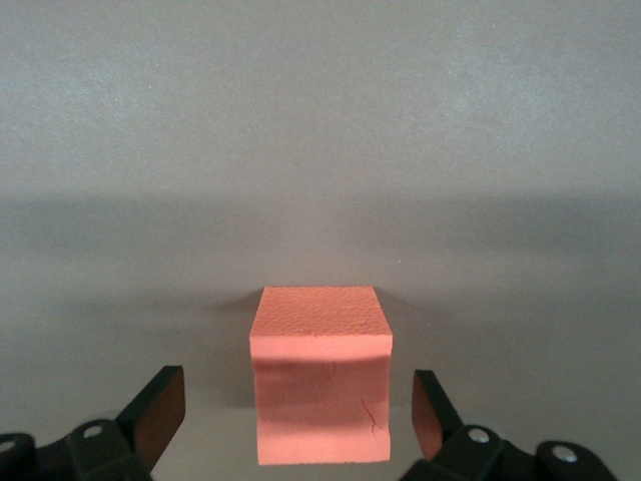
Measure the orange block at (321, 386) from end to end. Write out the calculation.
Physical span ≈ 8.0 cm
Edge pixels: (319, 286), (324, 462)
Apparent span = √((324 - 319)² + (462 - 286)²) = 176 px
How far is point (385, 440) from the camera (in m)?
0.158
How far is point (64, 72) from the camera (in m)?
0.182
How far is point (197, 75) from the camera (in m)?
0.183
